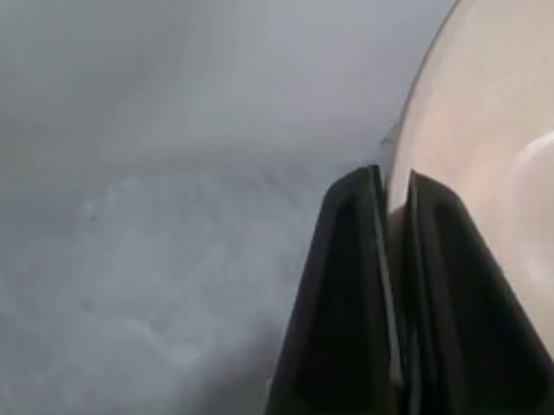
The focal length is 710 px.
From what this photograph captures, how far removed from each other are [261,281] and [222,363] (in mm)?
101

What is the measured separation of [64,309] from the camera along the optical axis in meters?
0.774

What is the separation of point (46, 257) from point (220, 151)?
9.56 inches

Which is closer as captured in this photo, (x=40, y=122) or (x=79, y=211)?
(x=40, y=122)

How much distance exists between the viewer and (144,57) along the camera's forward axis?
1.526ft

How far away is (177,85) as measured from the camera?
0.516m

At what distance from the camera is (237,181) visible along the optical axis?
83.6 cm

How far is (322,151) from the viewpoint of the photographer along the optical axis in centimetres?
73.8

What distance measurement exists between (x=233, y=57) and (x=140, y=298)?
0.384 metres

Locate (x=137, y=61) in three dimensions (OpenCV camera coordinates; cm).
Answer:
(-8.8, -9.4, 47.1)

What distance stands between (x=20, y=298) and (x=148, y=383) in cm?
16.1

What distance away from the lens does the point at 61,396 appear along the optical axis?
29.65 inches

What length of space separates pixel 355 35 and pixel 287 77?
0.232 feet

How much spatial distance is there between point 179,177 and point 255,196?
0.293ft

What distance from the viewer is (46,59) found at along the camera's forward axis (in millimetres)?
450

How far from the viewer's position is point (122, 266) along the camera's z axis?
0.794 meters

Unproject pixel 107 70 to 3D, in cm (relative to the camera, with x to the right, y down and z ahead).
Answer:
(-10.9, -8.9, 47.6)

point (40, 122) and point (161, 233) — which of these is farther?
point (161, 233)

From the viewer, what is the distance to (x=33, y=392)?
0.751 metres

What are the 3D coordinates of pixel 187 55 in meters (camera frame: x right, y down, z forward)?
(-0.056, -0.098, 0.471)
